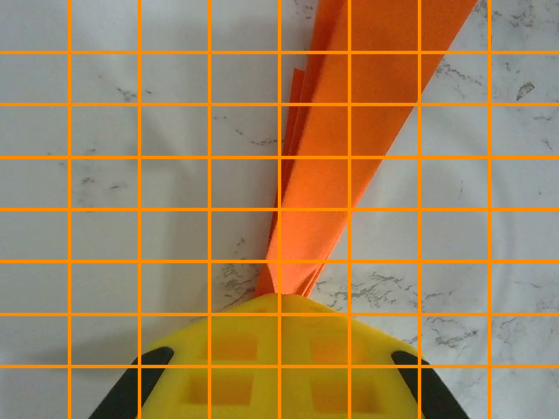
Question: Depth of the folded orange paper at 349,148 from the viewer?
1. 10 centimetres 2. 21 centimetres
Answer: 1

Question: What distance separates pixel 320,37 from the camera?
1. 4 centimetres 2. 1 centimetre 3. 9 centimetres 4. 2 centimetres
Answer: 3

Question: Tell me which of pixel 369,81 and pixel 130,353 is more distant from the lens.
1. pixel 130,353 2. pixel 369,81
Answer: 2

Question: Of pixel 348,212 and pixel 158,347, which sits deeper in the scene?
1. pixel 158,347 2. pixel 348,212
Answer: 2

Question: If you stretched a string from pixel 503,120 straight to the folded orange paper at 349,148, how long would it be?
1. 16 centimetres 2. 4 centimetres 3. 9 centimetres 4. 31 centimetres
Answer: 3

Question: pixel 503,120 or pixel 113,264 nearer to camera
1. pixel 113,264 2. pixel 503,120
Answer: 1

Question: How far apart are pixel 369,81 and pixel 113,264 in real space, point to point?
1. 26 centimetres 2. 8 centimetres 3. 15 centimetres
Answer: 2

